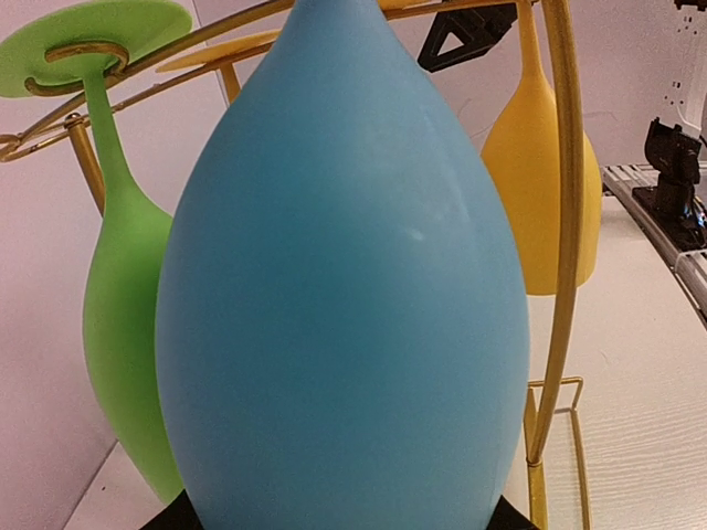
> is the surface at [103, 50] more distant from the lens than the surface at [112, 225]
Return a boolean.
false
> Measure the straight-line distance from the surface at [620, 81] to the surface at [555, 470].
26.6 in
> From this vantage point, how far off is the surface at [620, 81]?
20.5 in
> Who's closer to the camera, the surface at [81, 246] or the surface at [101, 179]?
the surface at [101, 179]
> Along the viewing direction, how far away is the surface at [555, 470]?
9.7 in
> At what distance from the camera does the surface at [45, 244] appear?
13.7 in
